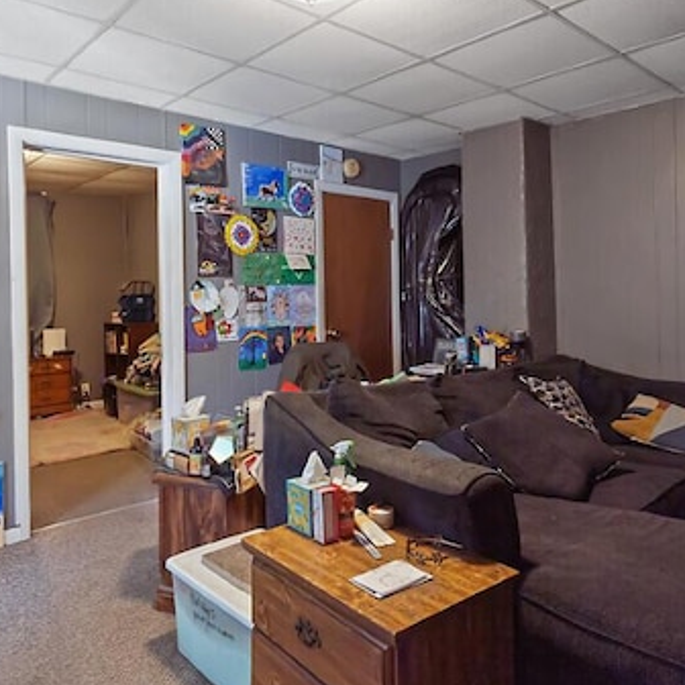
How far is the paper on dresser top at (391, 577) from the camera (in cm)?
138.3
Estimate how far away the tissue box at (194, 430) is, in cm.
252.7
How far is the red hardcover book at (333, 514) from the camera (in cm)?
161.5
